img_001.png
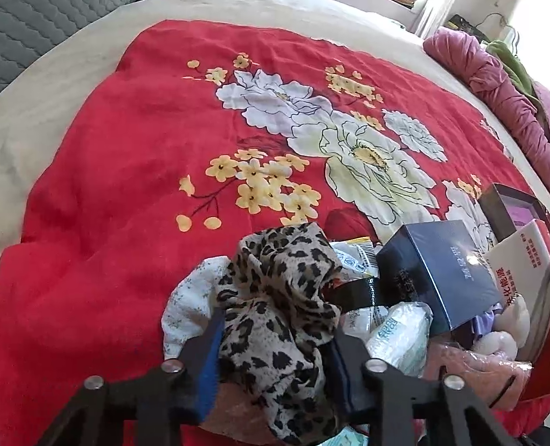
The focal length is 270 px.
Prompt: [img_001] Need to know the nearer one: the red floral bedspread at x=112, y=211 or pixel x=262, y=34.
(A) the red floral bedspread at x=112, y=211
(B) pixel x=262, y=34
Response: (A)

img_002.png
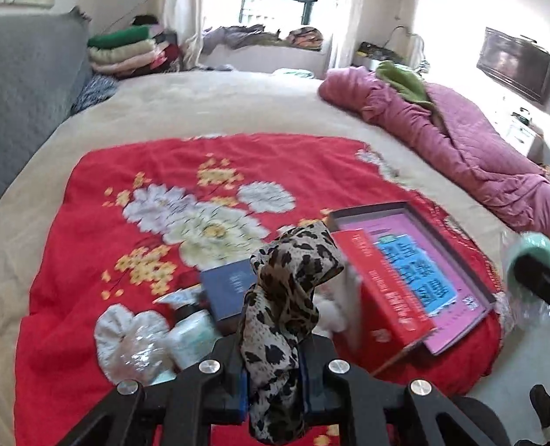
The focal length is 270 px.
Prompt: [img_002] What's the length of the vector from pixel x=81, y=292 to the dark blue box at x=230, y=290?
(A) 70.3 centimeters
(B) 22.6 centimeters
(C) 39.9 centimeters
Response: (B)

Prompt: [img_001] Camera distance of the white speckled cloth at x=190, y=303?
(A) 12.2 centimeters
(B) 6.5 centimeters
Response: (A)

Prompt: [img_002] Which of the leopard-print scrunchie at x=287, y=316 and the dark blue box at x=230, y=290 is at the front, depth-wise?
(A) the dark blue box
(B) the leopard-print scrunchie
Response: (B)

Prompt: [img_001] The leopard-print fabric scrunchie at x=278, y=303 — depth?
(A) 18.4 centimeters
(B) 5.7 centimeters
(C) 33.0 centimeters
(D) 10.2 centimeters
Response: (D)

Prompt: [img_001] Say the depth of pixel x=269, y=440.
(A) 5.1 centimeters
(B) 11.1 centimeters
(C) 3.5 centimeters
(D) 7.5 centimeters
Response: (B)

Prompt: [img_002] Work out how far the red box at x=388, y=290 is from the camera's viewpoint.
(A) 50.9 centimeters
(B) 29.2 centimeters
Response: (B)

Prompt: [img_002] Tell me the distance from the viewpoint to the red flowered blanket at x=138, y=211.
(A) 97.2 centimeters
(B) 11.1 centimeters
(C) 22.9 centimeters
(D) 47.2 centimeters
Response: (D)

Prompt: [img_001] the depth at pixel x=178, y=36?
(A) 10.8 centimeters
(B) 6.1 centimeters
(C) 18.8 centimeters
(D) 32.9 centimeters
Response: (D)

